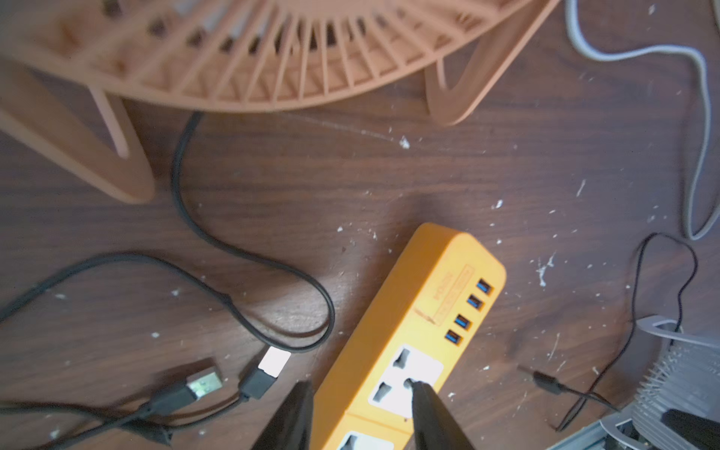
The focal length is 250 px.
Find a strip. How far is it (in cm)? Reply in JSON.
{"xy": [408, 296], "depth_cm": 13.3}
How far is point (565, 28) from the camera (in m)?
0.160
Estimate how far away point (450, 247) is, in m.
0.130
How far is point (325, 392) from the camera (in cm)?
14.3
